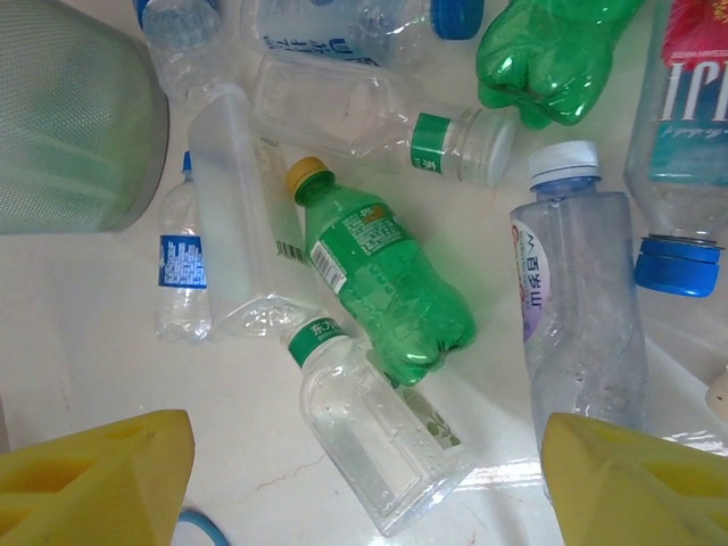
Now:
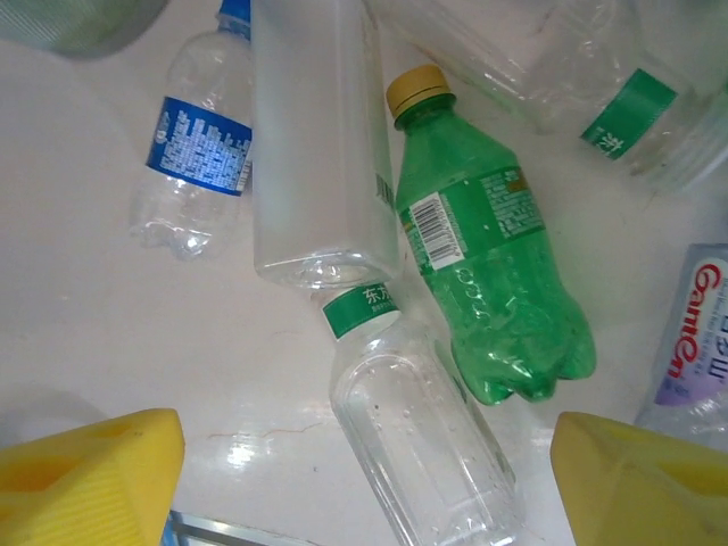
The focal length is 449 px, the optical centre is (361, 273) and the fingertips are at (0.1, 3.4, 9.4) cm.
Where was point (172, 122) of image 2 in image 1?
[165, 250]
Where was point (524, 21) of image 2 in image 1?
[336, 112]
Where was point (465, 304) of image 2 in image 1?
[364, 312]
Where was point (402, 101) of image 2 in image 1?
[294, 186]
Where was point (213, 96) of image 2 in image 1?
[186, 225]
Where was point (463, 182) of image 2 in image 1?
[331, 227]
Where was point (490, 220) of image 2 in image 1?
[355, 246]
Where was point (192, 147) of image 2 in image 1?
[181, 263]
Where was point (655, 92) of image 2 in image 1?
[436, 123]
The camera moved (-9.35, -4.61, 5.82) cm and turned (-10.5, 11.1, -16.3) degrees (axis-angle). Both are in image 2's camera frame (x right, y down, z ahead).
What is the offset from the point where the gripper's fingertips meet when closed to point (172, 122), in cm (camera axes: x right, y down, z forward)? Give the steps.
Match in image 1: (165, 250)
Lens distortion: small
Without the rotation = (165, 250) rotated by (10.5, -11.1, 16.3) degrees = (70, 82)
Disparity in x = 70 - 172 = -102 px
Pixels from centre = 70 - 361 = -291 px
Depth = (focal length * move right - pixels from centre * move ahead) / disparity = (449 * (-9.35) - (-291) * 5.82) / (-102) = (-4198.15 - (-1693.62)) / (-102) = -2504.53 / (-102) = 24.6 cm
Right of the camera = (x - centre x) * depth / focal length = (172 - 361) * 24.6 / 449 = -10.4 cm
Down from the camera = (y - centre y) * depth / focal length = (122 - 273) * 24.6 / 449 = -8.3 cm
From the fingertips = (right, down, depth) - fingertips = (-10.4, -8.3, 24.6) - (0.1, 3.4, 9.4) = (-10.5, -11.7, 15.2) cm
Between the fingers? no
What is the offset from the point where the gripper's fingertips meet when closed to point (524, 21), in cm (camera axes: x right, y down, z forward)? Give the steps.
Match in image 1: (336, 112)
Lens distortion: small
Without the rotation = (336, 112) rotated by (10.5, -11.1, 16.3) degrees = (306, -6)
Disparity in x = 306 - 524 = -218 px
Pixels from centre = 306 - 361 = -55 px
Depth = (focal length * move right - pixels from centre * move ahead) / disparity = (449 * (-9.35) - (-55) * 5.82) / (-218) = (-4198.15 - (-320.1)) / (-218) = -3878.05 / (-218) = 17.8 cm
Right of the camera ≈ 6.6 cm
Down from the camera ≈ -10.1 cm
From the fingertips = (right, down, depth) - fingertips = (6.6, -10.1, 17.8) - (0.1, 3.4, 9.4) = (6.5, -13.5, 8.4) cm
Between the fingers? no
